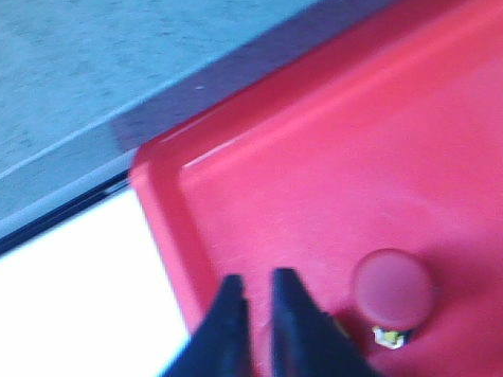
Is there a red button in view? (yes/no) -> Yes.
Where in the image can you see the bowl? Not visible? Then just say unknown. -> unknown
